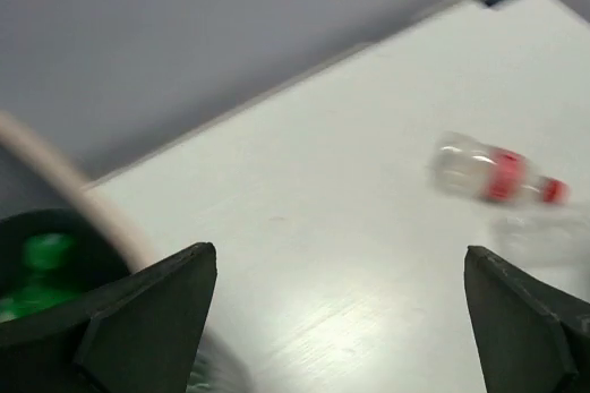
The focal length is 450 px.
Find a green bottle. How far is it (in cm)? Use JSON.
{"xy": [41, 289], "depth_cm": 33.4}
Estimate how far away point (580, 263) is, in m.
0.522
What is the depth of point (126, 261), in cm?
19.4
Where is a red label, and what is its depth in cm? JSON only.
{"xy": [506, 173], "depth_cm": 52.1}
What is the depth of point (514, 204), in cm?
55.5
